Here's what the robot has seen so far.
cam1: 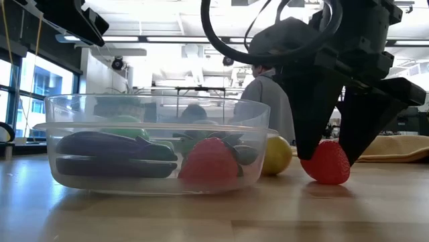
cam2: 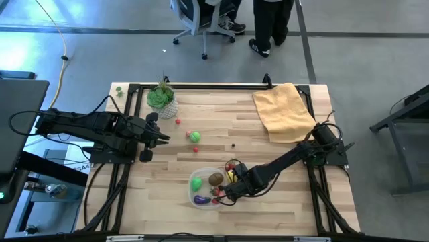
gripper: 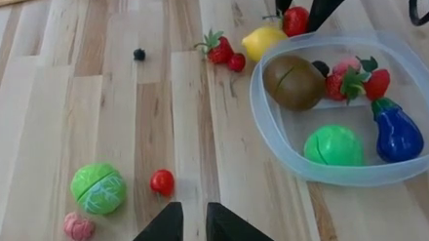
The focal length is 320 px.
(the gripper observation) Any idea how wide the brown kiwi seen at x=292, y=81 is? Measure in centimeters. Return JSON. {"result_cm": 6.2}
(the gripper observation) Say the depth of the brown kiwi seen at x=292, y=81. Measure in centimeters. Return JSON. {"result_cm": 33.1}
